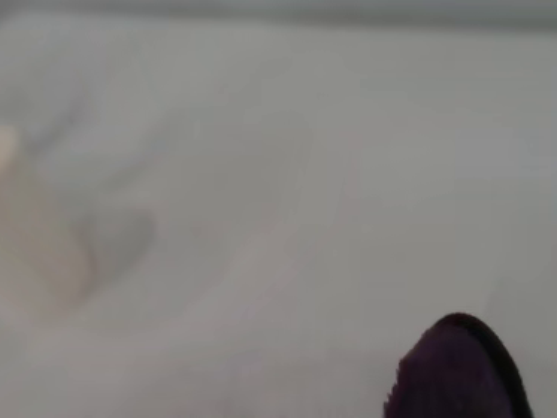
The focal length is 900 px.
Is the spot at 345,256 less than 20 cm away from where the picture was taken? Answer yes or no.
no
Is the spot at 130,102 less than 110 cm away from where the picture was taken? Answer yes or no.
yes
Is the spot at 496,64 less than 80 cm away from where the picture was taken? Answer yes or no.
yes
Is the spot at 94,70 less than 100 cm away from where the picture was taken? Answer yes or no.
yes
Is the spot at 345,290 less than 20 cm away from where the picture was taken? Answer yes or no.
no
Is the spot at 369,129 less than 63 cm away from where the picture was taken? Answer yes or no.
yes
